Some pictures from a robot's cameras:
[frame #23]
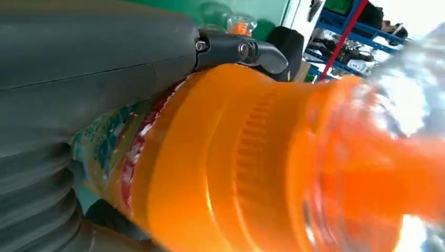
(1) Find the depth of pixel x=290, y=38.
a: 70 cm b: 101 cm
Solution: a
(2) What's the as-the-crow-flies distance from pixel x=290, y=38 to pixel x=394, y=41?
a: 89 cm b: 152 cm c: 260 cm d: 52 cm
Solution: c
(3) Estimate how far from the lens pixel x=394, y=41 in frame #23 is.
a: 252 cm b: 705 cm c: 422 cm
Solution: a
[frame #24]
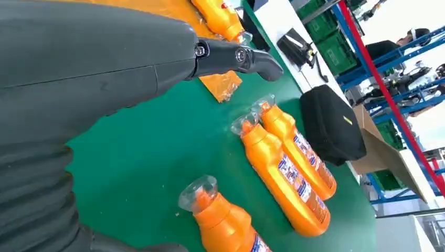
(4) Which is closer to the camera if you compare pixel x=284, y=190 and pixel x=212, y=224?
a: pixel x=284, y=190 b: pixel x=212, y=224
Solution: b
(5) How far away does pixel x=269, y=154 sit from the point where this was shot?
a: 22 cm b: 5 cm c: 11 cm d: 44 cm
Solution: d
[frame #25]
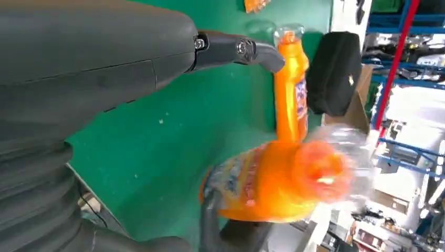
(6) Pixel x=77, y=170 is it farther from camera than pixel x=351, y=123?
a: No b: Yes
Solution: a
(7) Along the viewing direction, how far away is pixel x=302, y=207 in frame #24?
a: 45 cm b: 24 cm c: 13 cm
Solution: a
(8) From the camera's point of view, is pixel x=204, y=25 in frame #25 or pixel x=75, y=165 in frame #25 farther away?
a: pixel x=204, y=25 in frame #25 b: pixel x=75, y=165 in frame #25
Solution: a
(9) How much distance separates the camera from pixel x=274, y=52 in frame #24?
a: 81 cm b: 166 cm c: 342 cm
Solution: a
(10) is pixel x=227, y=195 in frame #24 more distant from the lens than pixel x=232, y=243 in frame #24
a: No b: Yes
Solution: b
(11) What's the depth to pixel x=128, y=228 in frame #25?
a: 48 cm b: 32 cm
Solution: b
